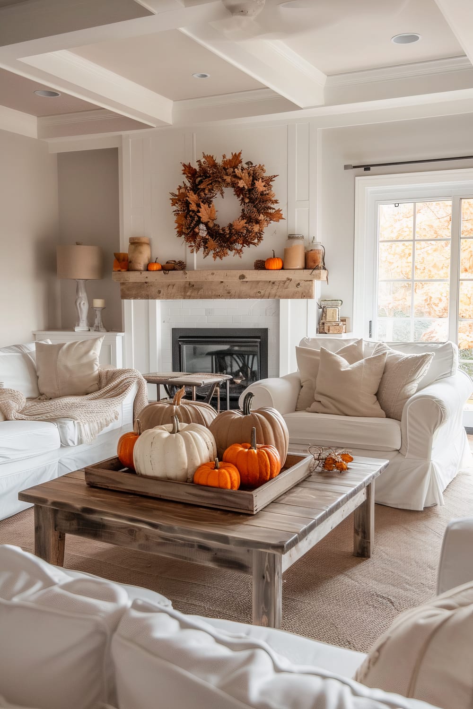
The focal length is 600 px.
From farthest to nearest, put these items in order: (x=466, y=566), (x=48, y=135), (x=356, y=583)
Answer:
(x=48, y=135) → (x=356, y=583) → (x=466, y=566)

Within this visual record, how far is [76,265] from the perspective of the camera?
6.11 m

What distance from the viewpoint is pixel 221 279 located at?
560 centimetres

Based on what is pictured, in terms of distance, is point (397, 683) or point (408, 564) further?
point (408, 564)

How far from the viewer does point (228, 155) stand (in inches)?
221

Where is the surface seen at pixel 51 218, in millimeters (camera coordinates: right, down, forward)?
(-2048, -1509, 6668)

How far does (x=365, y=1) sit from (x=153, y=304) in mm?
3306

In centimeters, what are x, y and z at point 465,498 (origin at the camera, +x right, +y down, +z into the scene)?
(130, 82, 342)

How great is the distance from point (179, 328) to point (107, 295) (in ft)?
3.77

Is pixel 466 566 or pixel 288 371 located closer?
pixel 466 566

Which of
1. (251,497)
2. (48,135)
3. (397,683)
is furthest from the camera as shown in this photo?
(48,135)

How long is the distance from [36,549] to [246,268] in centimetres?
387

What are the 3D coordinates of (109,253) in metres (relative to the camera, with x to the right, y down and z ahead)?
(-1.39, -1.11, 6.60)

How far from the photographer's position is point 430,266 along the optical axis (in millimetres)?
5246

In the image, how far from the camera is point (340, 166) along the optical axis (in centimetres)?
538

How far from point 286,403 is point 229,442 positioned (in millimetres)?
1544

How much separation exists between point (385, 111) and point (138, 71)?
207cm

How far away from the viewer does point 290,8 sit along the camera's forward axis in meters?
3.39

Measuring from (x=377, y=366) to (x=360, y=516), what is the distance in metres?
1.19

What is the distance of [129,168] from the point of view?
598 cm

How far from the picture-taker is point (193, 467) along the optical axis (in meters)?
2.03

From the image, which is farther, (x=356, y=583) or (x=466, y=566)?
(x=356, y=583)

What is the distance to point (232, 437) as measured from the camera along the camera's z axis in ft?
7.29
